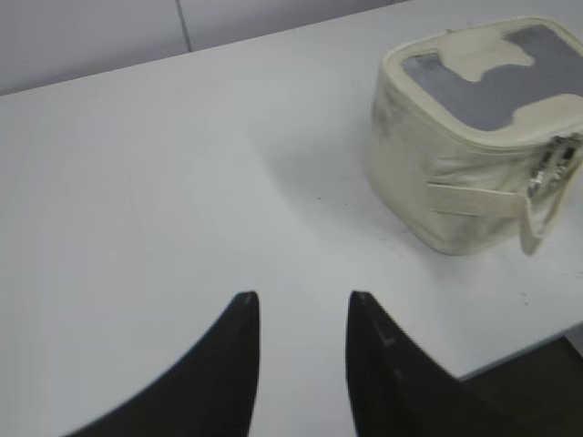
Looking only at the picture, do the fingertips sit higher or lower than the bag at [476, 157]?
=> The fingertips are lower in the picture.
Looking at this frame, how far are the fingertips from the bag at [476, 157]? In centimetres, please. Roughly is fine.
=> The bag is 27cm away.
